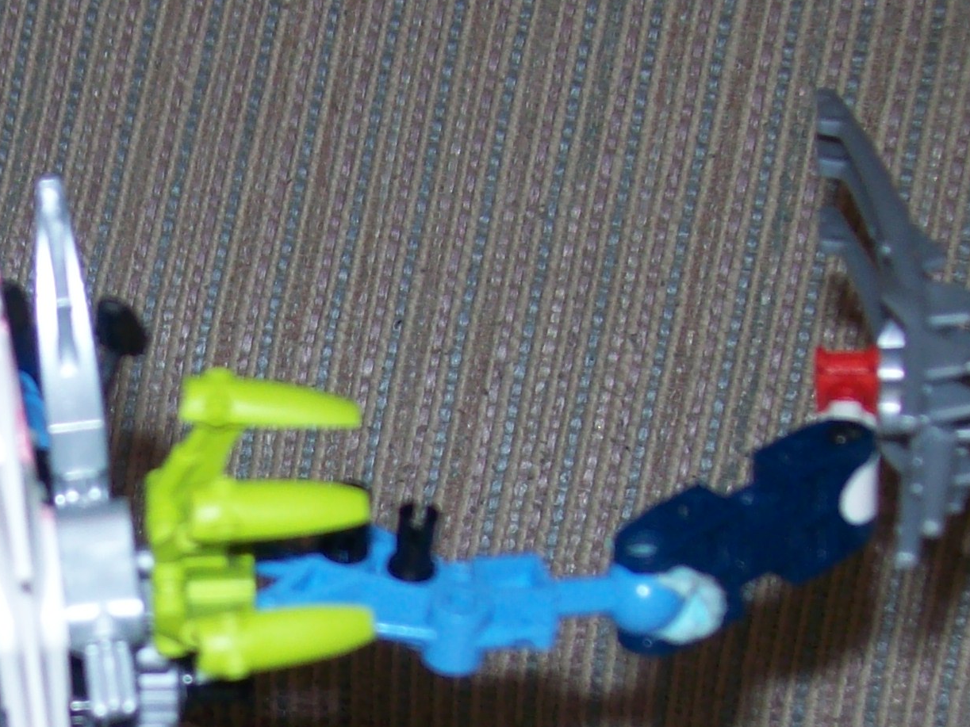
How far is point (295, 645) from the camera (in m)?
0.393
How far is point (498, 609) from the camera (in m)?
0.406
